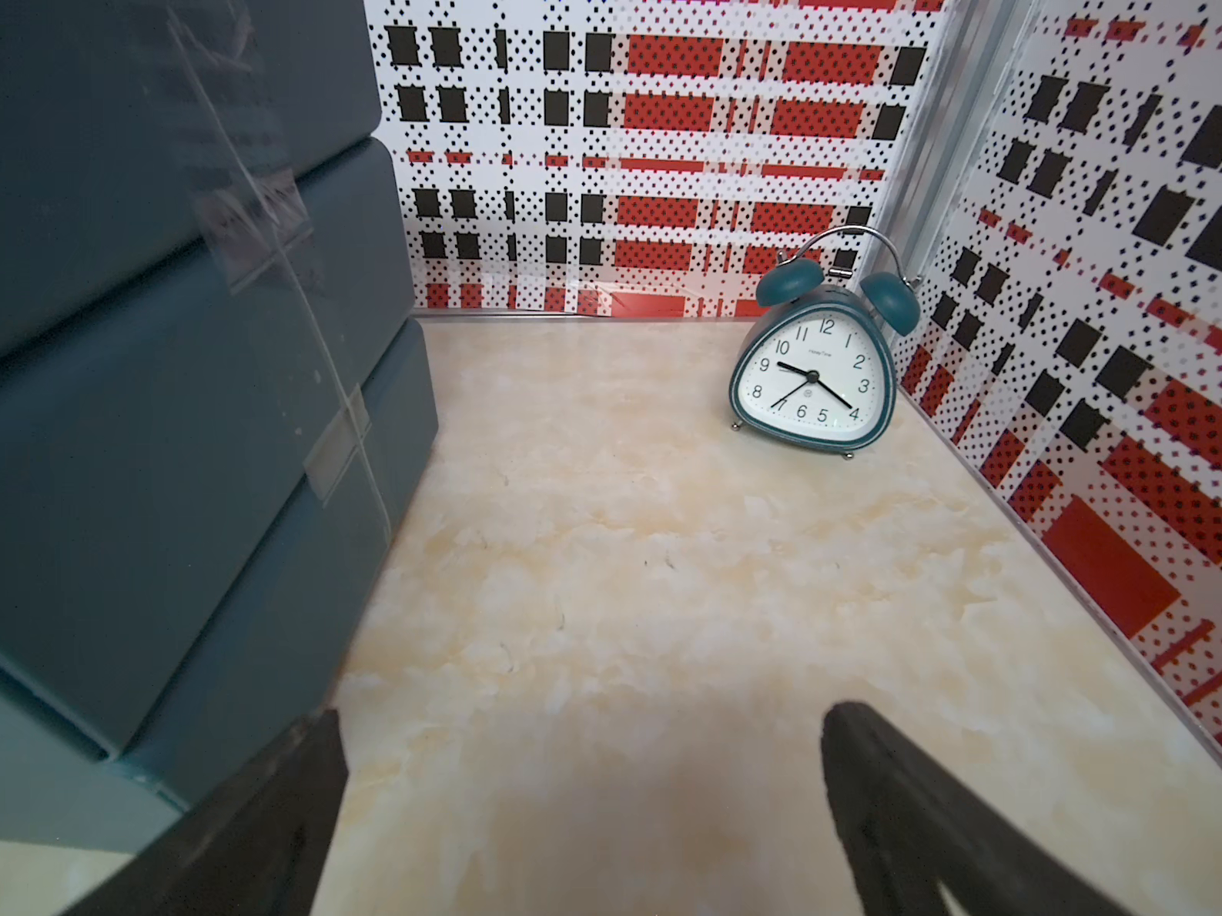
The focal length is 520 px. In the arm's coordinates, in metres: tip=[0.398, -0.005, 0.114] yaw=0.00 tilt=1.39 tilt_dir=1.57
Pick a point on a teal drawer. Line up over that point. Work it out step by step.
Teal drawer: at (73, 401)
Going straight down, the gripper lands: below the picture
Gap right in the picture ≈ -0.095 m
Gap up in the picture ≈ 0.035 m
Picture right, in the arm's axes = (cos(yaw), sin(yaw)) = (cos(0.00), sin(0.00)) = (1.000, 0.000)
Picture up, in the arm's axes = (-sin(yaw), cos(yaw)) = (0.000, 1.000)
Move = gap right × picture right + gap up × picture up = -0.095 × (1.000, 0.000) + 0.035 × (0.000, 1.000) = (-0.095, 0.035) m
Target = tip + move = (0.398, -0.005) + (-0.095, 0.035) = (0.303, 0.030) m
Distance to move = √((-0.095)² + 0.035²) = 0.101 m
Lined up to begin with (within 0.02 m)? 0.101 ≥ 0.02, so no
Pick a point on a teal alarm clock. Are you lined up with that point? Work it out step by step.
Teal alarm clock: at (821, 375)
Going straight down, the gripper lands: below the picture
Gap right in the picture ≈ 0.135 m
Gap up in the picture ≈ 0.210 m
Picture right, in the arm's axes = (cos(yaw), sin(yaw)) = (cos(0.00), sin(0.00)) = (1.000, 0.000)
Picture up, in the arm's axes = (-sin(yaw), cos(yaw)) = (0.000, 1.000)
Move = gap right × picture right + gap up × picture up = 0.135 × (1.000, 0.000) + 0.210 × (0.000, 1.000) = (0.135, 0.210) m
Target = tip + move = (0.398, -0.005) + (0.135, 0.210) = (0.533, 0.205) m
Distance to move = √(0.135² + 0.210²) = 0.250 m
Lined up (within 0.02 m)? 0.250 ≥ 0.02, so no
